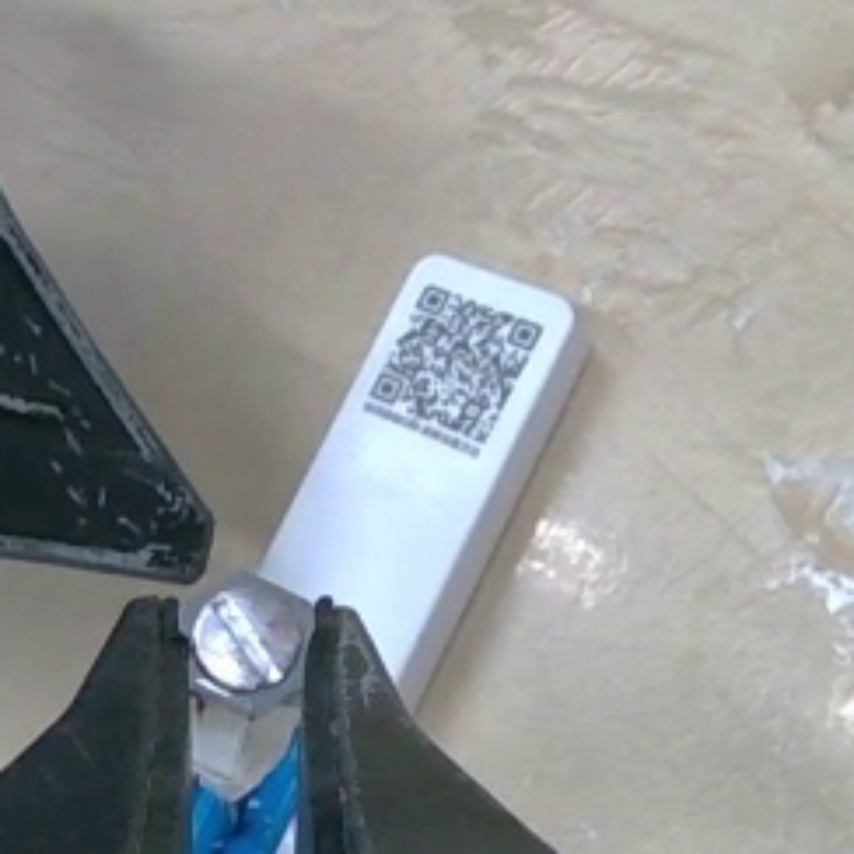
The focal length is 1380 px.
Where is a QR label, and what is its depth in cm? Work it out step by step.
Position in the image: (449, 379)
Edge pixels: (420, 431), (484, 307)
Size in the image = sqrt((484 - 420)**2 + (431 - 307)**2) = 140 px
Physical size ~ 2.7 cm
Distance from the camera = focal length * physical size / size in the image = 1380 * 2.7 / 140 = 26.6 cm
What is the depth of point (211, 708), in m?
0.13
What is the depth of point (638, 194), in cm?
28.1
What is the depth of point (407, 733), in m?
0.11
